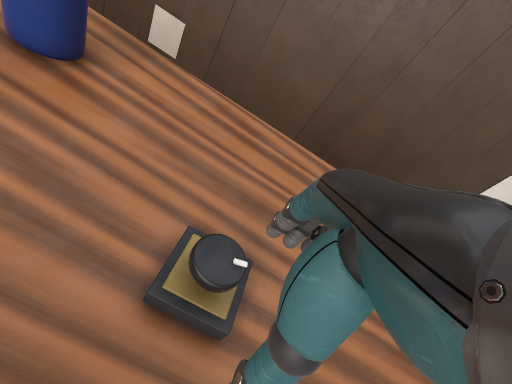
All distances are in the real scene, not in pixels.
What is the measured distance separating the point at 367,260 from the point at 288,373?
2.28 inches

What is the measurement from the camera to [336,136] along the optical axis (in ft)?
5.204

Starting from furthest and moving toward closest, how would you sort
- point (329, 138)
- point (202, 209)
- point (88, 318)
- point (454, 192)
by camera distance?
point (329, 138) → point (202, 209) → point (88, 318) → point (454, 192)

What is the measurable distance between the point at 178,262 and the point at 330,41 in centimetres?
138.6

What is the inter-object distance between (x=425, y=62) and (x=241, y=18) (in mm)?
929

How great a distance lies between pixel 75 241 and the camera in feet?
0.877

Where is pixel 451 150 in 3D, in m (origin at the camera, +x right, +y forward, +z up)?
(1.100, 1.468, 0.234)

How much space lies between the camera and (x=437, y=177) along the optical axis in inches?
62.37

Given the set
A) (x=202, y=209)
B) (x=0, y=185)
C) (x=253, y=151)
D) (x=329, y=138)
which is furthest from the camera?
(x=329, y=138)

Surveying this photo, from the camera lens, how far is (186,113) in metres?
0.494

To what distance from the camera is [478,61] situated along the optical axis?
47.19 inches

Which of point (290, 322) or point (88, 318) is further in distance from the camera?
point (88, 318)

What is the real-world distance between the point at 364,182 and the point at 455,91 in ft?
5.250

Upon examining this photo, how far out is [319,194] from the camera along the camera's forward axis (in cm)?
12.3

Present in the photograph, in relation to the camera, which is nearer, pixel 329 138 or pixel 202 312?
pixel 202 312

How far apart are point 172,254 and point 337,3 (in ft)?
4.555

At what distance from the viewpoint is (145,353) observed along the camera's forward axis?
0.781 feet

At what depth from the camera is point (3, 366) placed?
19.3 centimetres

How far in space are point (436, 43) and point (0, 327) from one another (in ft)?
5.355

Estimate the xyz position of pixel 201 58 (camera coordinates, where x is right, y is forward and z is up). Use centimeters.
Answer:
(-31.4, 150.4, 77.0)

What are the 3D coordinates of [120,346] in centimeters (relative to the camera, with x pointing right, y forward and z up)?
(-12.1, 23.2, -13.8)

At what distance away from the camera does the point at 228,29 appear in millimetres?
1377

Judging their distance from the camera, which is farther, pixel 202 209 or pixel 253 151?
pixel 253 151
